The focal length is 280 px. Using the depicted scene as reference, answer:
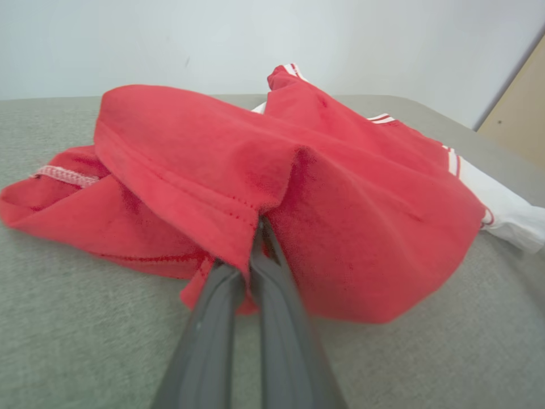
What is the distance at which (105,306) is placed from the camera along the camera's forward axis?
0.392 ft

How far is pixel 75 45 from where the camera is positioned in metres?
0.374

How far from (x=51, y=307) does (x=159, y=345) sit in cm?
5.3

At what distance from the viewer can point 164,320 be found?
0.405 feet

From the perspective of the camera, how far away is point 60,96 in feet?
1.297

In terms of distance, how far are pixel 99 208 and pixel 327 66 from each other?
2.087 ft

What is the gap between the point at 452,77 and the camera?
0.925 m

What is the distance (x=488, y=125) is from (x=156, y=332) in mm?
1522

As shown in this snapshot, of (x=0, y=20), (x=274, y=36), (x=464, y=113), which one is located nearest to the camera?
(x=0, y=20)

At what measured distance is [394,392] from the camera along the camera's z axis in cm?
13.7

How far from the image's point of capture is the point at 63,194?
0.145 m

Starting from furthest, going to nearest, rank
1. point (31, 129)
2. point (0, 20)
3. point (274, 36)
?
point (274, 36)
point (0, 20)
point (31, 129)

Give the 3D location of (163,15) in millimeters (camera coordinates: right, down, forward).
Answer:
(-170, -296, 417)

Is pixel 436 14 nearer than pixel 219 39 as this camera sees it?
No

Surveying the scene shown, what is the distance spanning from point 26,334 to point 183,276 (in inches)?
2.79

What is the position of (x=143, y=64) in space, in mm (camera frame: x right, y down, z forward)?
(-214, -233, 441)

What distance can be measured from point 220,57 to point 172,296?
1.609 feet

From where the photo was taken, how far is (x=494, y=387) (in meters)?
0.156

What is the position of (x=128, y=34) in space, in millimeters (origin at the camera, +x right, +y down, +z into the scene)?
(-222, -263, 406)

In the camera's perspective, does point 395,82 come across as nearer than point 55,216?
No

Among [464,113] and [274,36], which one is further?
[464,113]

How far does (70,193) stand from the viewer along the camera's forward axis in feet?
0.482

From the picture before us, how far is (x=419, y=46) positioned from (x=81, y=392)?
943 millimetres
